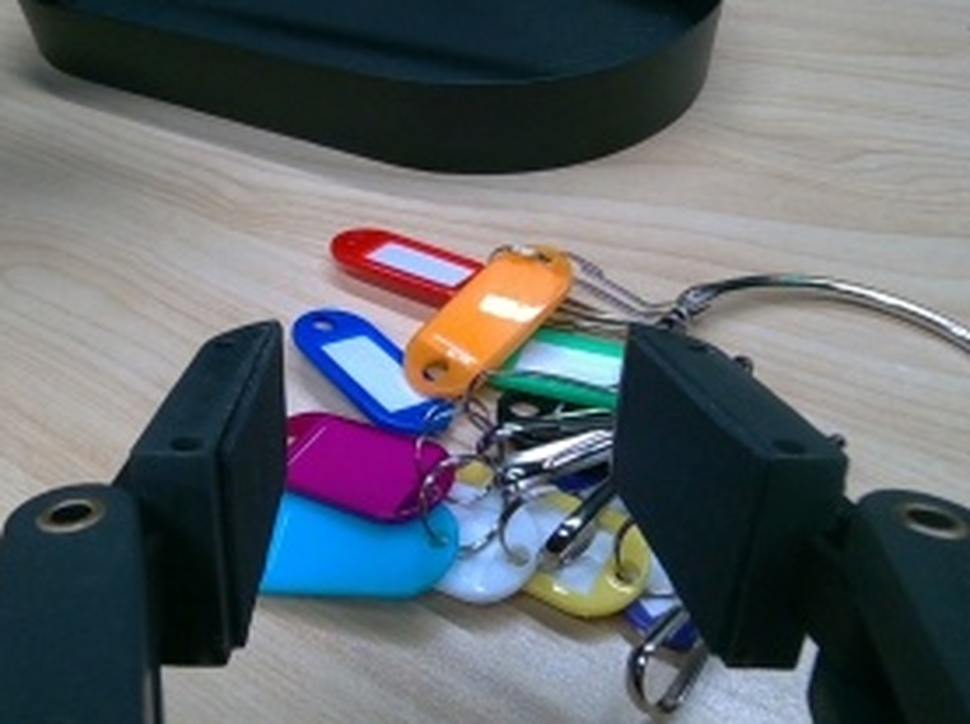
Question: Need to know the nearer one: the black oval tray or the orange tag.
Answer: Should be the orange tag.

Question: Actual length of the orange tag, please.
Answer: Looks like 4.8cm.

